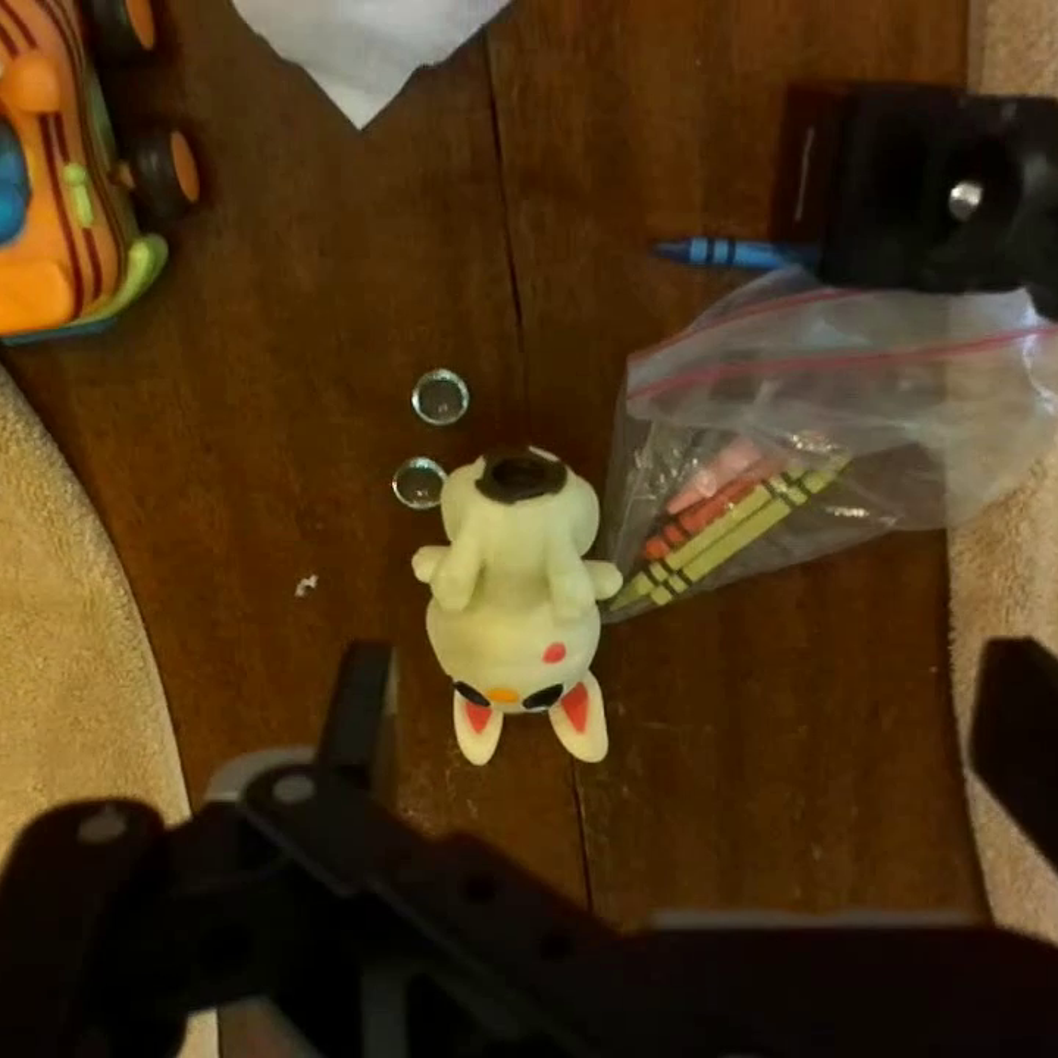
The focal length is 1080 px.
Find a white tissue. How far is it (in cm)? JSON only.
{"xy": [360, 41], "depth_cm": 31.2}
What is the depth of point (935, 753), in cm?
42.5
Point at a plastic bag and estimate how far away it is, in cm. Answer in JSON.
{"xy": [844, 413], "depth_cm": 31.4}
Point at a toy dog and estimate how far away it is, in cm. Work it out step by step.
Position in the image: (517, 589)
Endpoints: (427, 633), (617, 591)
Size in pixels = sqrt((617 - 427)^2 + (633 - 591)^2) = 195 px
Real size: about 6.5 cm
Distance from the camera = focal length * real size / size in pixels = 1080 * 6.5 / 195 = 36.0 cm
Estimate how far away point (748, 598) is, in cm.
39.8
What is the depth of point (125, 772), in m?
0.42
